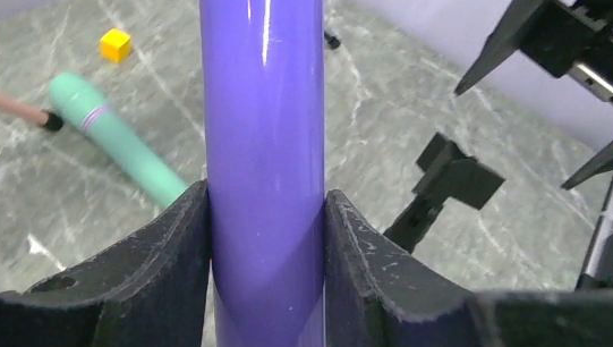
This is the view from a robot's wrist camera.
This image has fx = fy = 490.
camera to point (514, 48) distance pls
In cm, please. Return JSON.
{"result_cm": 34.6}
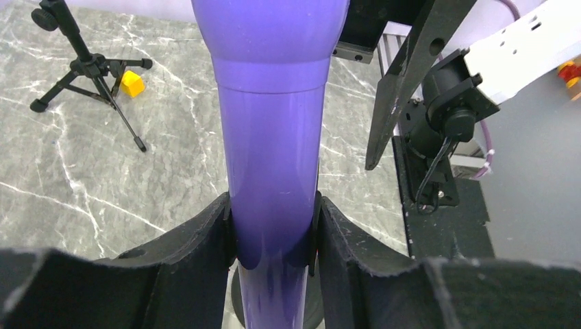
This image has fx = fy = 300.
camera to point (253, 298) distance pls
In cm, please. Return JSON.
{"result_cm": 13.7}
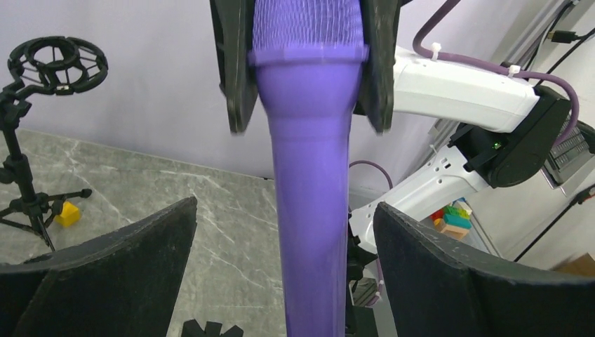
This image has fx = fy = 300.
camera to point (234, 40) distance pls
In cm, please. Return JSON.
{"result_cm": 11.3}
